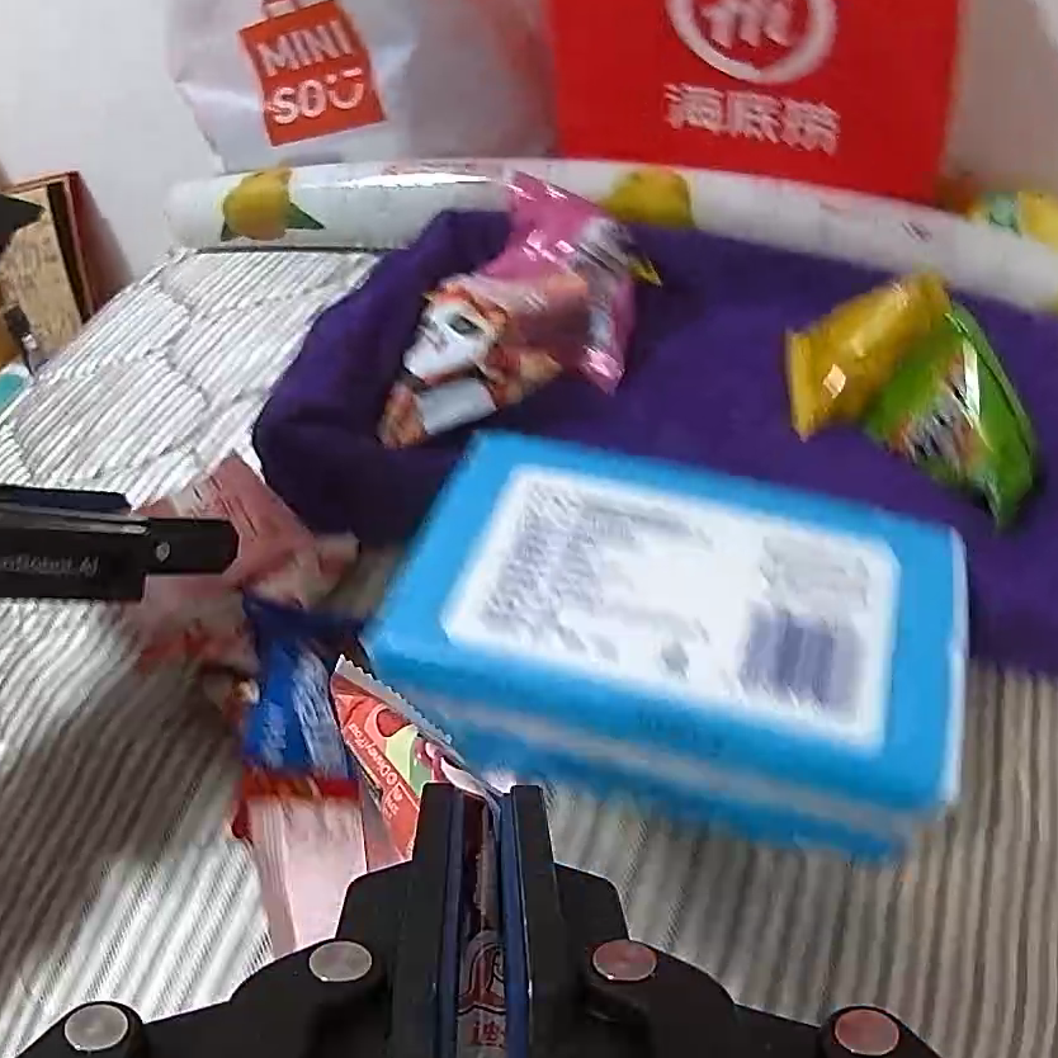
Q1. Can you tell whether the blue tissue pack is broader than 20 cm? (Y/N)
A1. N.

